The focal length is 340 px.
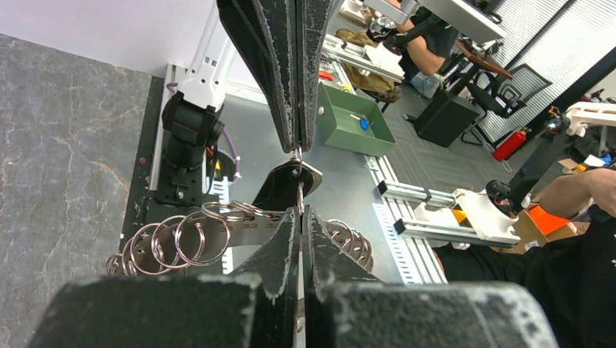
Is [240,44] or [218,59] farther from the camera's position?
[218,59]

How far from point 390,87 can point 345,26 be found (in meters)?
0.343

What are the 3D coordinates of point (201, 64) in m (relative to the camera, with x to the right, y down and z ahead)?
(-0.145, -0.151, 0.458)

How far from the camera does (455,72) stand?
3605 millimetres

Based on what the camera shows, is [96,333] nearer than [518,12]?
Yes

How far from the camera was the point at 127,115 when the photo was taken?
614 millimetres

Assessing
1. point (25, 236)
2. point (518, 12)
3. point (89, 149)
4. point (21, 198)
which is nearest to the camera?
point (25, 236)

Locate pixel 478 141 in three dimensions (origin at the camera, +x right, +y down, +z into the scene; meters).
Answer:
(1.974, -0.377, 3.902)

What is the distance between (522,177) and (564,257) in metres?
0.251

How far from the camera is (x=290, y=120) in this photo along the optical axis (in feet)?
0.444

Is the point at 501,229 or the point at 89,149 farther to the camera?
the point at 501,229

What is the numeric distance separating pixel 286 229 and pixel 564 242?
109.3 centimetres

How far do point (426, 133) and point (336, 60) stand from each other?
7.199 ft

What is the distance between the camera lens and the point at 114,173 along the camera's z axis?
0.521m

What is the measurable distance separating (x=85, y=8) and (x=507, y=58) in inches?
178.70

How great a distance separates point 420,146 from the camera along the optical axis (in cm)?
304.9

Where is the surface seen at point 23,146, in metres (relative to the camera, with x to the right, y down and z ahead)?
(-0.412, -0.040, 0.481)

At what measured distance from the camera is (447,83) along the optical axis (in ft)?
12.018

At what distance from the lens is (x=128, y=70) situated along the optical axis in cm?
69.9

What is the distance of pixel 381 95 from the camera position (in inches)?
64.31

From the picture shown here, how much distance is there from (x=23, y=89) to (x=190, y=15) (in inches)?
12.85

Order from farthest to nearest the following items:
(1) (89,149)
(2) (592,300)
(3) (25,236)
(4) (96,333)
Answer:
(2) (592,300), (1) (89,149), (3) (25,236), (4) (96,333)

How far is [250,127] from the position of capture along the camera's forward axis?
2.496ft
